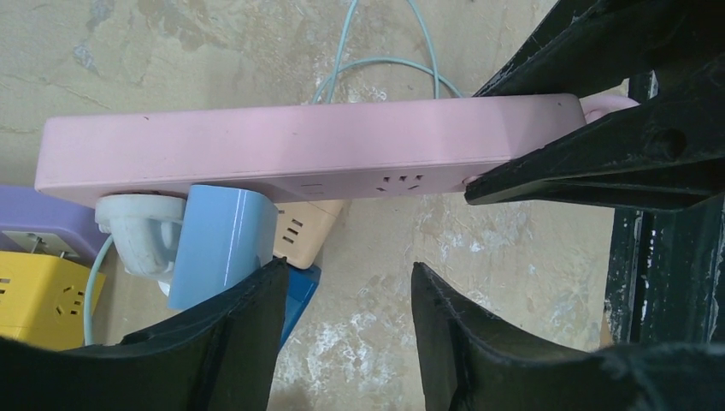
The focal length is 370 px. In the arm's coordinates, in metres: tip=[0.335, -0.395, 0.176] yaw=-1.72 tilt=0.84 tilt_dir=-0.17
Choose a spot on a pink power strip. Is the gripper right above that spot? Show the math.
Pink power strip: at (300, 153)
Going straight down, the gripper lands at: (352, 238)
Error right in the image ~ -0.017 m
Error up in the image ~ 0.043 m
Image right, in the arm's axes = (cos(yaw), sin(yaw)) = (cos(-1.72), sin(-1.72)) = (-0.149, -0.989)
Image up, in the arm's axes = (-sin(yaw), cos(yaw)) = (0.989, -0.149)
Move = error right * image right + error up * image up = -0.017 * (-0.149, -0.989) + 0.043 * (0.989, -0.149) = (0.045, 0.010) m
New position = tip + move = (0.335, -0.395) + (0.045, 0.010) = (0.380, -0.385) m
Length of the move = sqrt(0.045**2 + 0.010**2) = 0.046 m
Lined up (within 0.02 m)? 0.046 >= 0.02, so no
